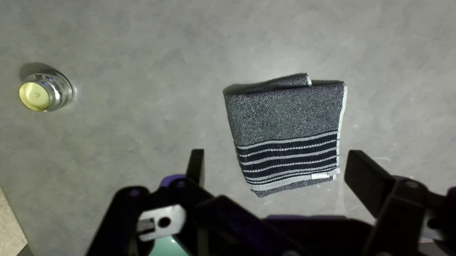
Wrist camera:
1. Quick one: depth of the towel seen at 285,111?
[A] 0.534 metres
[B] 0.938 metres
[A] 0.534 metres
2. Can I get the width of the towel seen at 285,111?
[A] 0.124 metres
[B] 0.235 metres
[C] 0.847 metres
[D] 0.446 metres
[B] 0.235 metres
